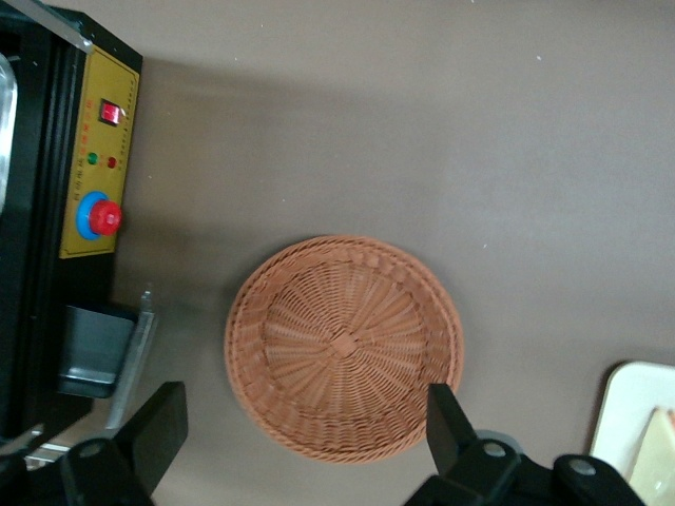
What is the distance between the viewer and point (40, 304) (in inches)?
17.28

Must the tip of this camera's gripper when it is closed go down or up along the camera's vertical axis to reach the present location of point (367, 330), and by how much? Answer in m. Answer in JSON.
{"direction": "down", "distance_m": 0.042}

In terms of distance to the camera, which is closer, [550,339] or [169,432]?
[169,432]

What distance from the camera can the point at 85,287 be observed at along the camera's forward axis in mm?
504

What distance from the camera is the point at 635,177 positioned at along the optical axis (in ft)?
1.65

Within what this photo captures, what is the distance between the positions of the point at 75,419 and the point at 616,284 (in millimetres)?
725

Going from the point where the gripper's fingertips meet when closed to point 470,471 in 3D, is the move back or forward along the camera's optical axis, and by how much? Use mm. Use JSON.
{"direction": "back", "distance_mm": 67}

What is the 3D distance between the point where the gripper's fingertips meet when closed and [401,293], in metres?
0.37

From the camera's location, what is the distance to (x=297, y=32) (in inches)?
20.03

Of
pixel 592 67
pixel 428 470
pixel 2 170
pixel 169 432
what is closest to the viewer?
pixel 169 432

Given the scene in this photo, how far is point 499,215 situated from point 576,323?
175 millimetres

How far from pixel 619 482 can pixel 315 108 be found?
1.639 feet

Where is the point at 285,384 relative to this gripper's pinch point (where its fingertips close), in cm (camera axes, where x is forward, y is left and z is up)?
(39.1, 6.3, -11.8)

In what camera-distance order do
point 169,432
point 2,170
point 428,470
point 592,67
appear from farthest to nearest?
point 428,470 > point 592,67 > point 2,170 > point 169,432

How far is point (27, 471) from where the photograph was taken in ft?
0.34

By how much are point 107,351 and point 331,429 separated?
0.30m

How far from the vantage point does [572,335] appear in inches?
20.96

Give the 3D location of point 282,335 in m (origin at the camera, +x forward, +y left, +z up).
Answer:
(0.546, 0.078, -0.103)

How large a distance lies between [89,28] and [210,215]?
9.26 inches

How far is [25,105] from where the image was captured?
399mm

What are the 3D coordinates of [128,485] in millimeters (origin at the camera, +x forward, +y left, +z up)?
(86, 45, -48)

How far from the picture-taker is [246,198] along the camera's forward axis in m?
0.54

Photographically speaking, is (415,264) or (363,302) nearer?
(415,264)

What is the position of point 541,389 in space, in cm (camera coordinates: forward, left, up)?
(54.5, -27.0, -17.6)

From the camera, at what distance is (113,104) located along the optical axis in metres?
0.48

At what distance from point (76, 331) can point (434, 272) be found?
0.45 m

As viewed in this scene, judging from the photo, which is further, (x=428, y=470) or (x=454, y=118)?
(x=428, y=470)
